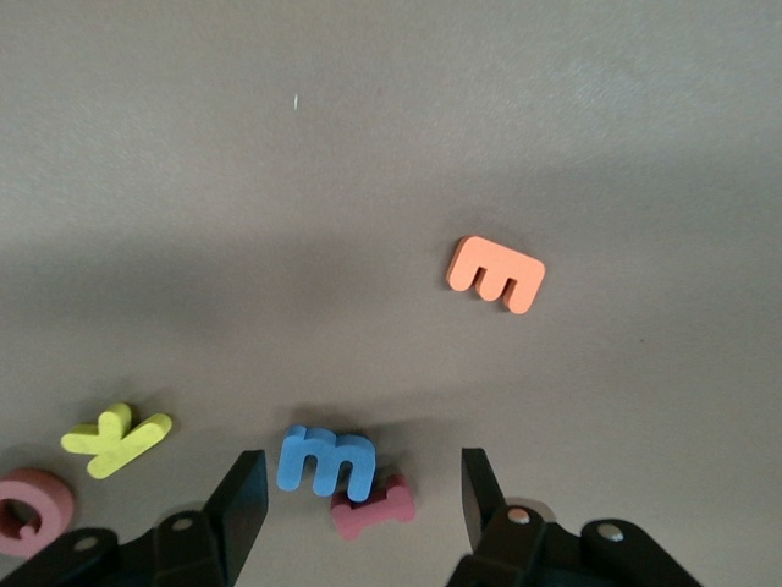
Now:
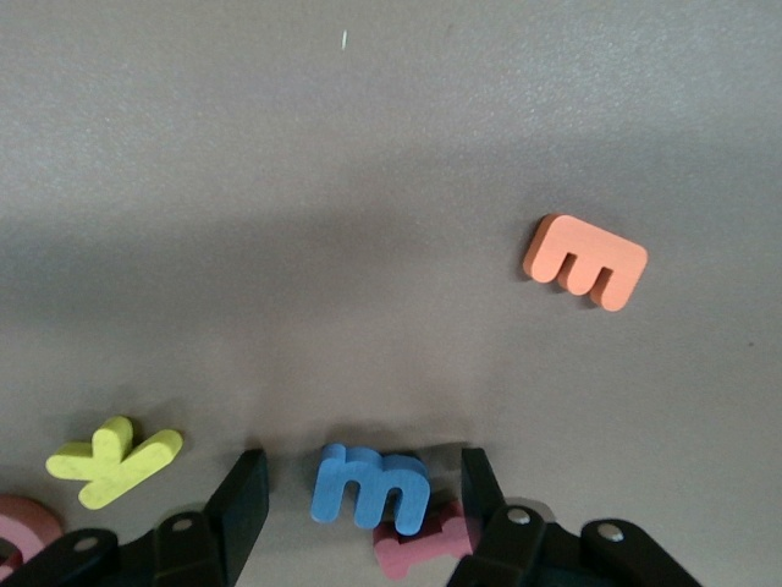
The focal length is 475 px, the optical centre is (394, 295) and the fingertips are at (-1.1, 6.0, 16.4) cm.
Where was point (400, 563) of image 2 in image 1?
[353, 526]
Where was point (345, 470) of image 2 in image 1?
[304, 446]
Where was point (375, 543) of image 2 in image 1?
[331, 508]
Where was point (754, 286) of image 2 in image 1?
[640, 292]
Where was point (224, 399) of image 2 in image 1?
[205, 388]
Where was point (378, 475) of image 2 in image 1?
[331, 450]
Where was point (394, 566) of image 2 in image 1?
[348, 529]
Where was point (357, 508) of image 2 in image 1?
[315, 478]
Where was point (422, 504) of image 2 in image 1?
[369, 475]
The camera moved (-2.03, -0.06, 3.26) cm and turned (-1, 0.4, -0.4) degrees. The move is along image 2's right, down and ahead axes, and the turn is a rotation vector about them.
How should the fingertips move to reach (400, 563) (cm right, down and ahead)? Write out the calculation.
Match in image 1: (353, 526)
Lens distortion: small
Corrected for the turn = (353, 526) rotated by (1, -0.4, 0.4) degrees = (348, 516)
Disparity in x = 348 - 400 = -52 px
Pixels from centre = 348 - 394 = -46 px
Depth = (focal length * move right - pixels from centre * move ahead) / disparity = (475 * (-2.03) - (-46) * 3.26) / (-52) = (-964.25 - (-149.96)) / (-52) = -814.29 / (-52) = 15.7 cm
Right of the camera = (x - centre x) * depth / focal length = (400 - 394) * 15.7 / 475 = 0.2 cm
Down from the camera = (y - centre y) * depth / focal length = (563 - 295) * 15.7 / 475 = 8.9 cm
From the fingertips = (right, down, depth) - fingertips = (0.2, 8.9, 15.7) - (-1.1, 6.0, 16.4) = (1.3, 2.9, -0.7) cm
Is that point where the fingertips would close? no
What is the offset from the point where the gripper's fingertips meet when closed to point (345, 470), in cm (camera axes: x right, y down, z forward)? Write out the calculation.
Match in image 1: (304, 446)
Lens distortion: small
Corrected for the turn = (304, 446) rotated by (1, -0.4, 0.4) degrees = (300, 436)
Disparity in x = 300 - 345 = -45 px
Pixels from centre = 300 - 394 = -94 px
Depth = (focal length * move right - pixels from centre * move ahead) / disparity = (475 * (-2.03) - (-94) * 3.26) / (-45) = (-964.25 - (-306.44)) / (-45) = -657.81 / (-45) = 14.6 cm
Right of the camera = (x - centre x) * depth / focal length = (345 - 394) * 14.6 / 475 = -1.5 cm
Down from the camera = (y - centre y) * depth / focal length = (470 - 295) * 14.6 / 475 = 5.4 cm
From the fingertips = (right, down, depth) - fingertips = (-1.5, 5.4, 14.6) - (-1.1, 6.0, 16.4) = (-0.4, -0.6, -1.8) cm
Is that point where the fingertips would close? yes
